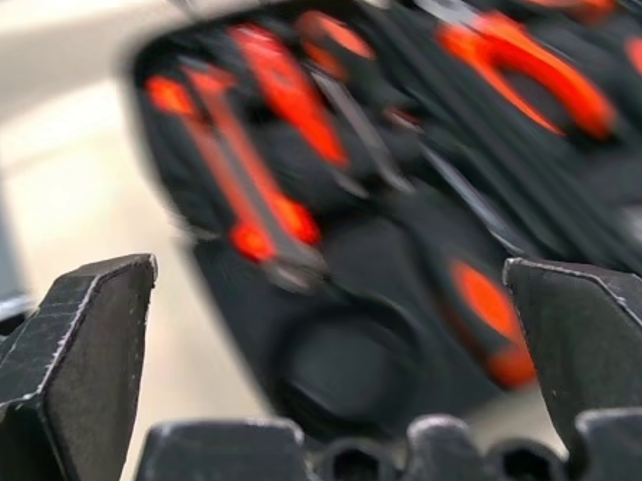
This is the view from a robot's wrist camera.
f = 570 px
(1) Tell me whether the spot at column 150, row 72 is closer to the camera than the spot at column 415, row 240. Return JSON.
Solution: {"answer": false}
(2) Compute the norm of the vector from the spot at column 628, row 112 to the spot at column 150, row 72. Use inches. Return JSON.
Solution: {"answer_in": 9.4}
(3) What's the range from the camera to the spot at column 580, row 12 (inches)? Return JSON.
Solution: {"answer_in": 12.6}
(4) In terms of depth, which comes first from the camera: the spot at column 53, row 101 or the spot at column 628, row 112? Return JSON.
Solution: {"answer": "spot at column 628, row 112"}
